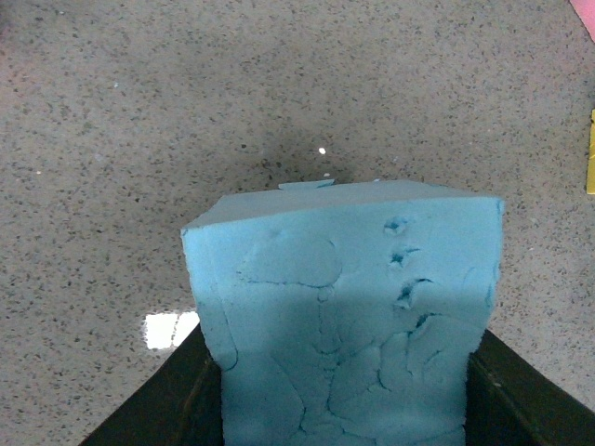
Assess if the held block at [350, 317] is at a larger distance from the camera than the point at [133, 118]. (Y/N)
N
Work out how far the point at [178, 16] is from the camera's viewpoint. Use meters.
0.22 m
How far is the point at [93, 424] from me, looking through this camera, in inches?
9 in
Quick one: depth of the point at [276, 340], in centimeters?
7 cm
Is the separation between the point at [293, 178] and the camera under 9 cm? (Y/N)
N
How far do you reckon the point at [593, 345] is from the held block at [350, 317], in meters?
0.28 m
